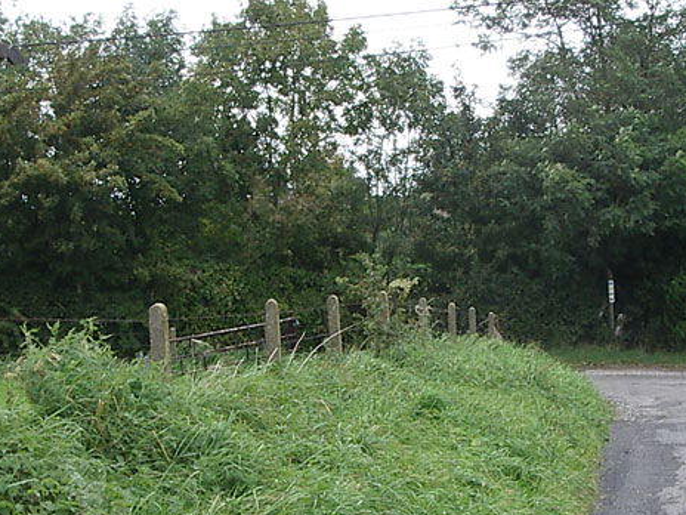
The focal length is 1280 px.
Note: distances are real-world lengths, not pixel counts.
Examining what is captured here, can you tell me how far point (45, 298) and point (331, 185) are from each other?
875 centimetres

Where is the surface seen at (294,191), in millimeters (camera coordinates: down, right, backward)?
(-1889, -1392, -36863)

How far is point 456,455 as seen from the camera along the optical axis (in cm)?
1005

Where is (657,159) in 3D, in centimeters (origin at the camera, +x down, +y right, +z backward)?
(-263, 838, -3510)

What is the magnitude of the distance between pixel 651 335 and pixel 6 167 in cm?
1925

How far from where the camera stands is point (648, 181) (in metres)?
34.5

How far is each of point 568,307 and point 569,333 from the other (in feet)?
2.64

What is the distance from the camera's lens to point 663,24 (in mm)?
38827

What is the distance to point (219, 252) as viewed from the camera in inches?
1414

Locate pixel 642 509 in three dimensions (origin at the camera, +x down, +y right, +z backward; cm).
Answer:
(201, 238, -1039)

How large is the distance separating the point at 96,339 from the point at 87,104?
78.5ft

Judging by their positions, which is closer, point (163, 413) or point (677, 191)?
point (163, 413)

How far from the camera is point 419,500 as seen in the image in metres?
8.01

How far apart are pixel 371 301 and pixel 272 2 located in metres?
20.9

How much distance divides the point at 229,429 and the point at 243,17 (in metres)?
30.2

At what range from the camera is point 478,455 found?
1035 cm

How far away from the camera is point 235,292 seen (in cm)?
3478

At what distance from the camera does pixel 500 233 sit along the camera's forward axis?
1535 inches

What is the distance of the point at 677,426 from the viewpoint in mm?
16428

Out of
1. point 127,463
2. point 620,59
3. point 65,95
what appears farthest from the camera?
point 620,59

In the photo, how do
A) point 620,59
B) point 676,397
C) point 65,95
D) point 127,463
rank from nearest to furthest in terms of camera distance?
point 127,463 → point 676,397 → point 65,95 → point 620,59

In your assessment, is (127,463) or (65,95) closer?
(127,463)

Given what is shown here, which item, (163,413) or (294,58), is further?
(294,58)
